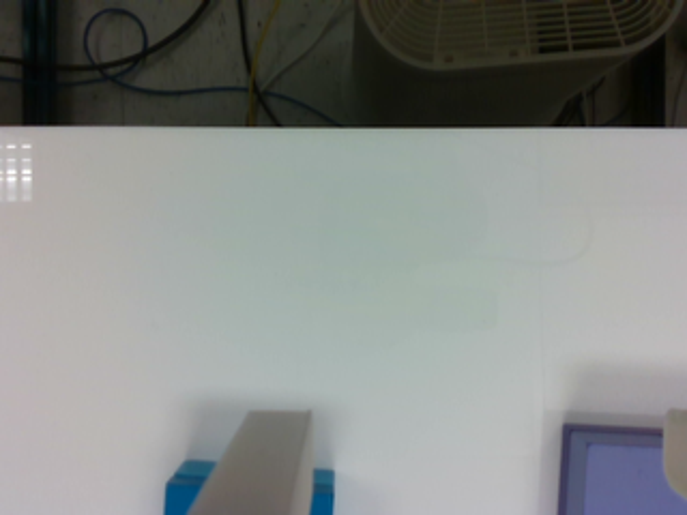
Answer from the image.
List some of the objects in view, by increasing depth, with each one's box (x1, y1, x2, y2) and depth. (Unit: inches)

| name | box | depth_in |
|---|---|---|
| blue box | [165, 459, 335, 515] | 10.5 |
| beige plastic bin | [352, 0, 683, 127] | 30.7 |
| black cable | [0, 0, 210, 73] | 45.6 |
| black cable | [236, 0, 281, 127] | 45.9 |

